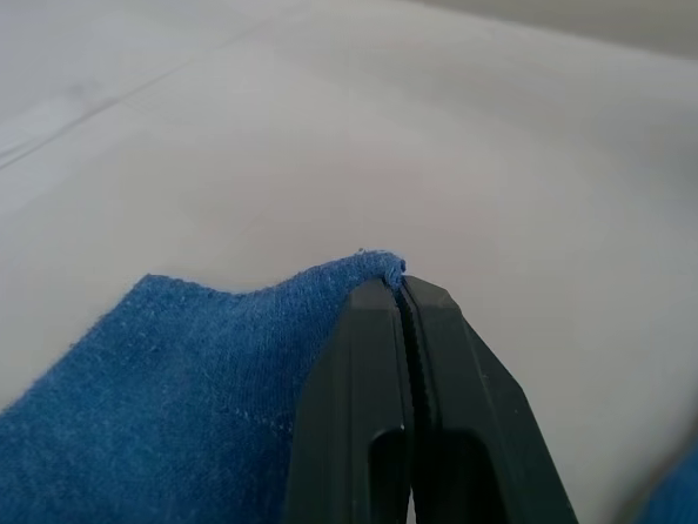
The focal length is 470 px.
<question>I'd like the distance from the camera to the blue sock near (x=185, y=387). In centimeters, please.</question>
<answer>Estimated at 9.9 cm.</answer>
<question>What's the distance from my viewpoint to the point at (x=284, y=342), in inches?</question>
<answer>Looks like 3.9 in.</answer>
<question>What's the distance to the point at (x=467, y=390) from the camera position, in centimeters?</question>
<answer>Close to 6.3 cm.</answer>
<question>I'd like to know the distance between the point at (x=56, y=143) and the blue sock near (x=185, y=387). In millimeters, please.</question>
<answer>Roughly 119 mm in a straight line.</answer>
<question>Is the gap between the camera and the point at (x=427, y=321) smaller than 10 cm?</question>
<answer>yep</answer>
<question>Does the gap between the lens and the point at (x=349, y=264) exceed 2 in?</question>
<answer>yep</answer>
